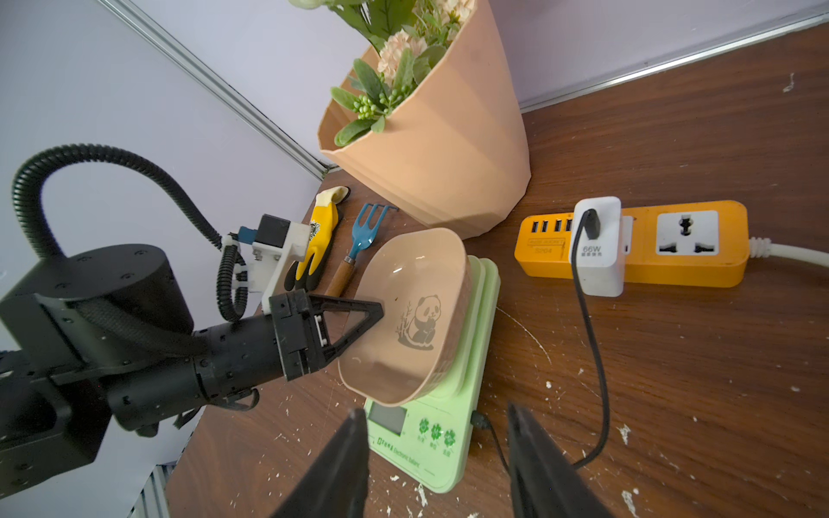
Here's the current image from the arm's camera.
<question>Going by the picture from the wrist, should the gripper shift up or shift down to point at the white charger located at [599, 251]?</question>
<answer>Up</answer>
<question>whats the distance to the scale located at [431, 441] from the gripper fingers</question>
<answer>Approx. 6.4 in</answer>
<question>Suppose you drive the end effector forward by 2.9 in. Would you still come up short of the orange power strip located at [641, 269]? Reply YES or NO.</question>
<answer>YES</answer>
<question>from the fingertips, is the tray located at [412, 323] under 16 in away
Reply YES or NO.</question>
<answer>YES</answer>
